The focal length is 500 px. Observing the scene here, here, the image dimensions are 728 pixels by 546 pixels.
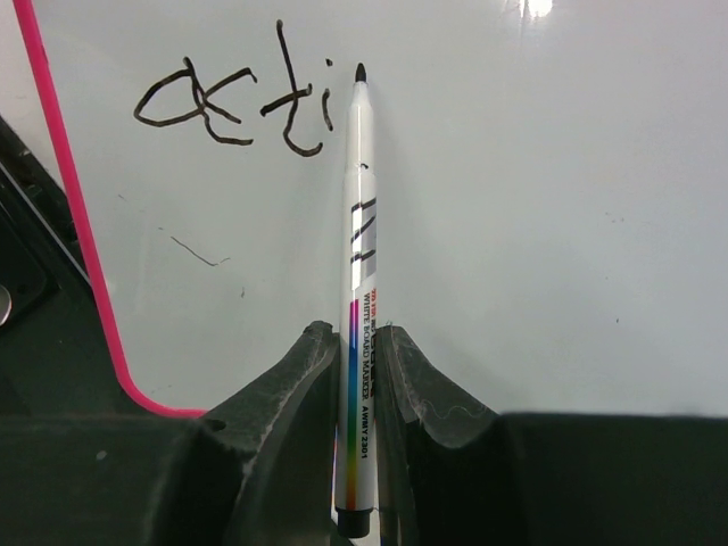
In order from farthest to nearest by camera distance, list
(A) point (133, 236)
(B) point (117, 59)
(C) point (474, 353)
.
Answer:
(C) point (474, 353)
(A) point (133, 236)
(B) point (117, 59)

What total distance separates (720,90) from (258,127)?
156 millimetres

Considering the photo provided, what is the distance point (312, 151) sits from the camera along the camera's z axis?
17.3cm

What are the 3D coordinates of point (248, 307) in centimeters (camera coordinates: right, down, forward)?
(-4.7, 1.4, 20.3)

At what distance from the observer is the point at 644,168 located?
17.4cm

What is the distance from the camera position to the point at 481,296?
0.198 m

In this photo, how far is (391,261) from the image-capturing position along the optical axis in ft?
0.628

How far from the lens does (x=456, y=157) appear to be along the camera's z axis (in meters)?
0.173

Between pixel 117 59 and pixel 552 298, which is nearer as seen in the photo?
pixel 117 59

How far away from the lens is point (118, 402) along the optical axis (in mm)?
273

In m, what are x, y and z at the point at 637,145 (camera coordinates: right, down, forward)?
(0.095, -0.045, 0.170)

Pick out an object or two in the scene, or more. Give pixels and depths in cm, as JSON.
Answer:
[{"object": "slim white marker", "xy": [360, 228], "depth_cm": 13.9}, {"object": "whiteboard", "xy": [594, 205], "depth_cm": 18.0}]

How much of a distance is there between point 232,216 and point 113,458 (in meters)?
0.161

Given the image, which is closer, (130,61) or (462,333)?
(130,61)

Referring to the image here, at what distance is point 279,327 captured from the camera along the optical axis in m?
0.207

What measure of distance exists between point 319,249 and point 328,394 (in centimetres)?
9.3

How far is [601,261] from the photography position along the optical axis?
0.624 feet

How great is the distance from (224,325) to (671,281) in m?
0.182
